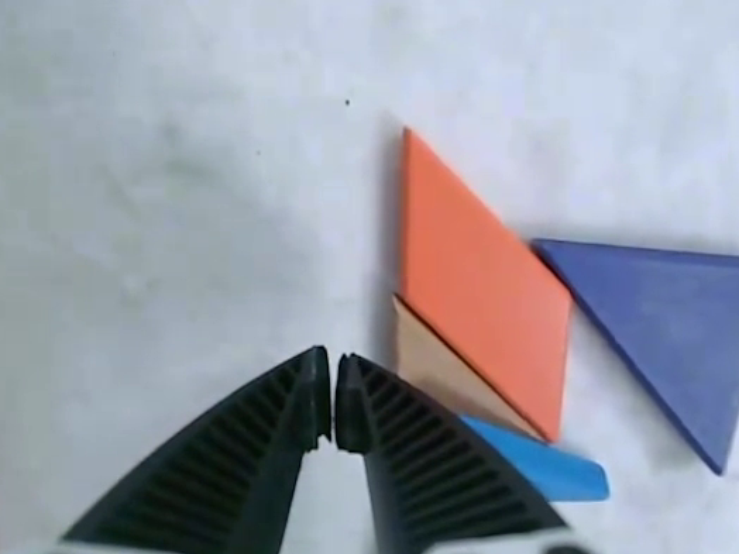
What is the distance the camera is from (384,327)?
0.141 meters

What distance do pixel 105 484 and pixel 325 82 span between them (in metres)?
0.109

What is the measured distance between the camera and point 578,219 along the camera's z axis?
0.132 meters

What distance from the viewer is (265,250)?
5.36 inches

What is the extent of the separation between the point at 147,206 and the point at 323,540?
0.299 feet

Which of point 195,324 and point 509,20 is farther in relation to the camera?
point 195,324

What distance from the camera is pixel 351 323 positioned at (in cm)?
14.1

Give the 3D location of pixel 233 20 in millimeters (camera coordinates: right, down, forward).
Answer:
(-26, -49, 123)

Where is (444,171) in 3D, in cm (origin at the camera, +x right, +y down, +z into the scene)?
(1.5, -2.1, 12.4)

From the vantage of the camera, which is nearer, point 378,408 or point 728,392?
point 378,408

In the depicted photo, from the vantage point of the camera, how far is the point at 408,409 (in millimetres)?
106

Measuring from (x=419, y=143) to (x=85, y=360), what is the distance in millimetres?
90

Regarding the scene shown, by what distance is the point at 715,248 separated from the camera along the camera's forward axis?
0.133 meters

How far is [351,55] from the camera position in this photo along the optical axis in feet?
0.407

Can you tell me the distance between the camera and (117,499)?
0.087 m

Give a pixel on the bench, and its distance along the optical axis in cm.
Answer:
(106, 123), 12.9 cm

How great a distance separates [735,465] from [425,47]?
117mm
